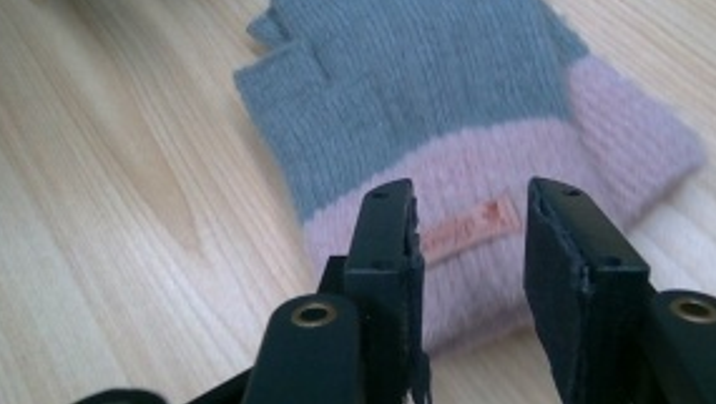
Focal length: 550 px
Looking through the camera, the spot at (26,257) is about 21 cm away.
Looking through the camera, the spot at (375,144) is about 17 cm away.
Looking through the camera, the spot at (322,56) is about 20 cm away.
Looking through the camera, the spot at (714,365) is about 6 cm away.
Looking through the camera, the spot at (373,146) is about 17 cm away.
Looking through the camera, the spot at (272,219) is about 19 cm away.
